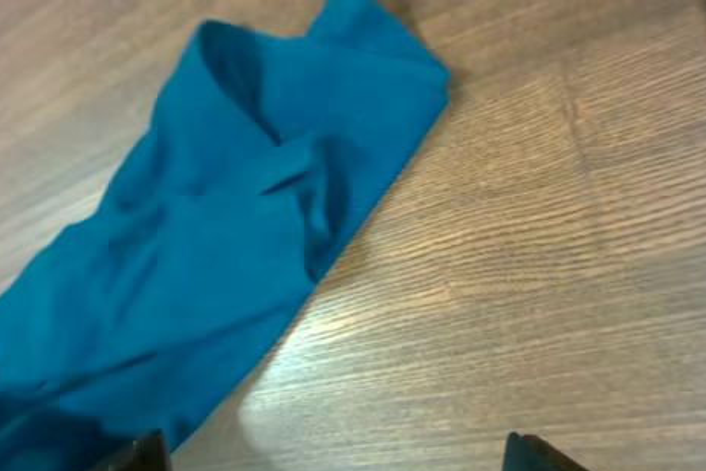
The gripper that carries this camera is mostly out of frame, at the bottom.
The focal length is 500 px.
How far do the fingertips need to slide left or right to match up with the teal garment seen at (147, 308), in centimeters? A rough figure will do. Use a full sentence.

Seen from the wrist camera, the teal garment seen at (147, 308) is offset from the fingertips by 13 centimeters to the left.

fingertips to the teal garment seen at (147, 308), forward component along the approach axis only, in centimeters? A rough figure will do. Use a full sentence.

Looking down the gripper's axis, the fingertips are behind the teal garment seen at (147, 308) by 20 centimeters.

